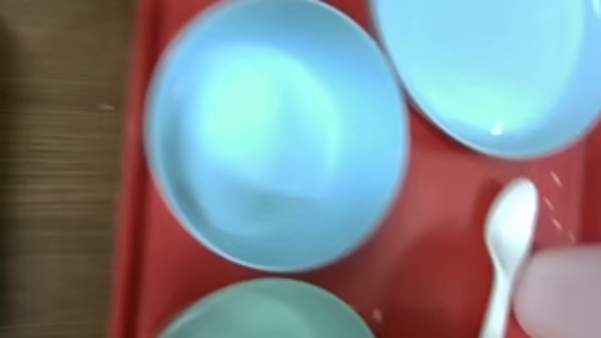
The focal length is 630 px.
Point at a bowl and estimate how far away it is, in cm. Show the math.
Pixel: (273, 112)
Edges: (155, 71), (396, 191)
Size in pixels = √((396 − 155)² + (191 − 71)²) = 269 px
Physical size ≈ 12.1 cm
Depth = focal length × physical size ÷ size in pixels = 630 × 12.1 ÷ 269 = 28.3 cm
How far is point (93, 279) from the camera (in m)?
0.284
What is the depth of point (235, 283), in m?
0.303
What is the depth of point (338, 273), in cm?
32.4
